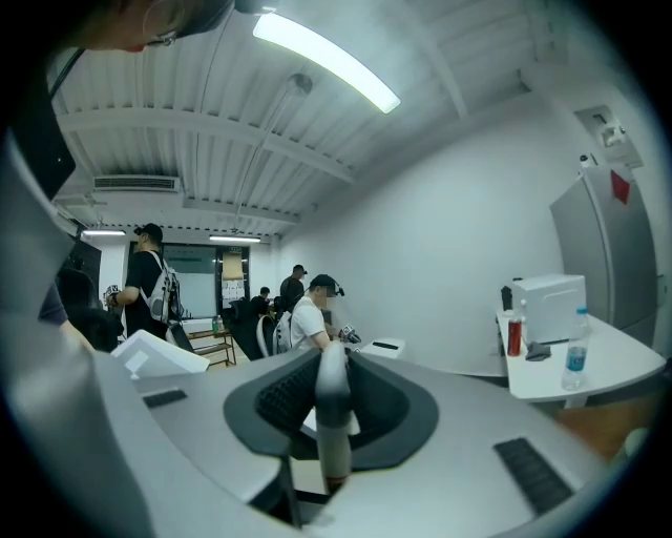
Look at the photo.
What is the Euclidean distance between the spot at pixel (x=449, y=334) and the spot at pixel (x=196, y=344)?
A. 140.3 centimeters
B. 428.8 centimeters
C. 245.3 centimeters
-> B. 428.8 centimeters
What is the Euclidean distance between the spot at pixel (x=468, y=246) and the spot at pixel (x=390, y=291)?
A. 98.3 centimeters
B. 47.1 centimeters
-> A. 98.3 centimeters
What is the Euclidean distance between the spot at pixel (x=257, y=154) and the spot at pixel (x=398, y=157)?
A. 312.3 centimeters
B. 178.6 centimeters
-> B. 178.6 centimeters
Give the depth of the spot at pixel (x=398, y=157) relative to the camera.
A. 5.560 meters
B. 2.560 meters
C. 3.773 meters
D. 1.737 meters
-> D. 1.737 meters
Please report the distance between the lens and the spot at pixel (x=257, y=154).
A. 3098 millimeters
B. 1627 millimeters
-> B. 1627 millimeters
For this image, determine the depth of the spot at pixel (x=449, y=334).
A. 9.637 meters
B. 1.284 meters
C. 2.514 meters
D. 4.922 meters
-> B. 1.284 meters
